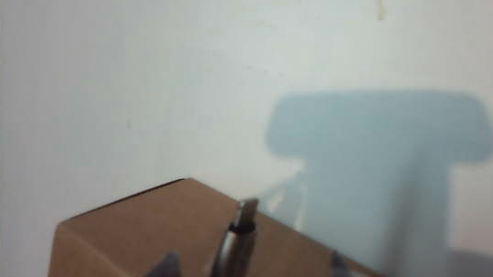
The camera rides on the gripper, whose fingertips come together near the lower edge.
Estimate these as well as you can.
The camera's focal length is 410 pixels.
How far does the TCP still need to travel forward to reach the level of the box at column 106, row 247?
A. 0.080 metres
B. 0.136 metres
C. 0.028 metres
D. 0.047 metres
C. 0.028 metres
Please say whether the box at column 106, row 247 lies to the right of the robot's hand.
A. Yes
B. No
B. No
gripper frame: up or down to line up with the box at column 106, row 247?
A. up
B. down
B. down
